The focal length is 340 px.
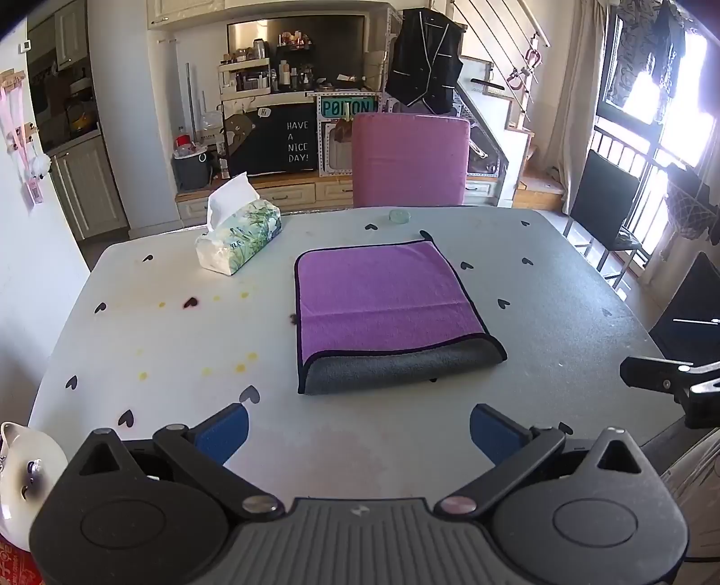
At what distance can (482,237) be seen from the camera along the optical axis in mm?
708

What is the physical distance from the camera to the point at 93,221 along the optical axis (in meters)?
1.861

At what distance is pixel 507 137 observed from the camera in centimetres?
201.3

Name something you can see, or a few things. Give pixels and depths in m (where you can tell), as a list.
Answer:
- tissue pack (240,241): 0.565 m
- pink chair (410,160): 1.842 m
- small clear round lid (400,216)
- white table (157,351): 0.460 m
- purple towel (383,297): 0.551 m

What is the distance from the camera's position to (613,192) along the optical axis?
1.298 metres

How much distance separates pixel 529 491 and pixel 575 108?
3.300 meters

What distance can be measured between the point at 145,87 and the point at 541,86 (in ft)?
10.004

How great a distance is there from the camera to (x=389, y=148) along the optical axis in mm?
1772

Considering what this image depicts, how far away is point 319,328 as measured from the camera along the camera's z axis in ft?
1.646

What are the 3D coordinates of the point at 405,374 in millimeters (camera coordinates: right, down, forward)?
(63, 63, 439)

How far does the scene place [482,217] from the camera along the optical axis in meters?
0.779

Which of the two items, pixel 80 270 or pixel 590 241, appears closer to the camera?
pixel 80 270

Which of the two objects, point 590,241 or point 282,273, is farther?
point 590,241

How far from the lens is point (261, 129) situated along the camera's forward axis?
1.814 metres

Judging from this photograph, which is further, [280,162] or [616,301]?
[280,162]

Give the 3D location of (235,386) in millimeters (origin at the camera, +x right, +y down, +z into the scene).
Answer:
(-167, 80, 429)

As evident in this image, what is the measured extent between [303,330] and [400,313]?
6.02 inches

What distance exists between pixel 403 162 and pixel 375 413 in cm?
182.6
